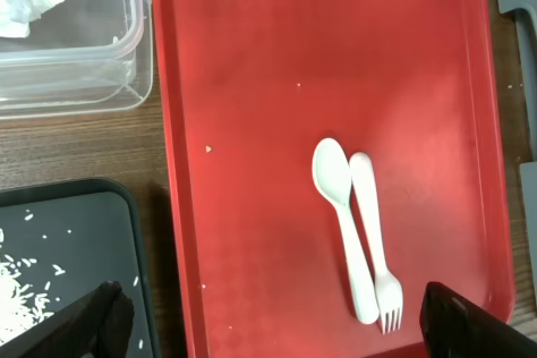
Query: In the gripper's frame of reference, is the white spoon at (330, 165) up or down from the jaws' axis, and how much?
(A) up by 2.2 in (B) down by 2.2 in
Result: B
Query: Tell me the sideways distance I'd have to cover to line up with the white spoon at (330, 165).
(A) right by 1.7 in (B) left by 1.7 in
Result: A
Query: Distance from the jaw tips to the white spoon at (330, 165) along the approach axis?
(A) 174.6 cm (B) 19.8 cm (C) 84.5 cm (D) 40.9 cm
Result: B
